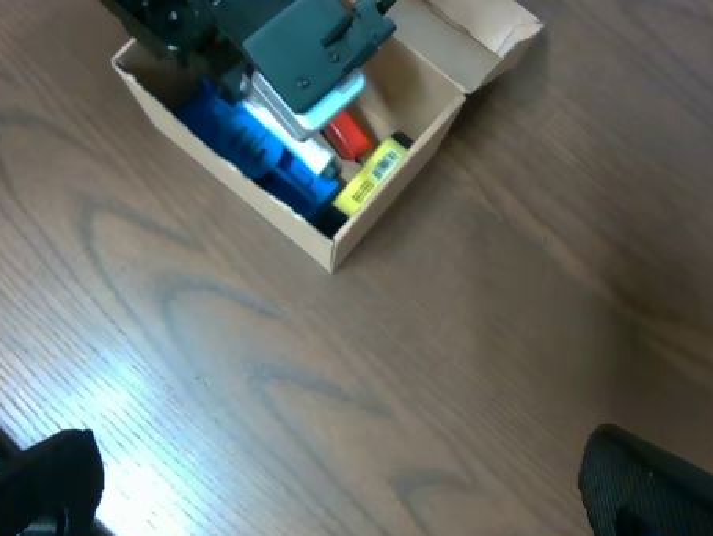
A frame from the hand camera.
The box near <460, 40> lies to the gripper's right.
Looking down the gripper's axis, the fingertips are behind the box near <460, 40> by 372 millimetres.
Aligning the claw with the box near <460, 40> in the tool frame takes 96 millimetres to the right and 77 millimetres up.
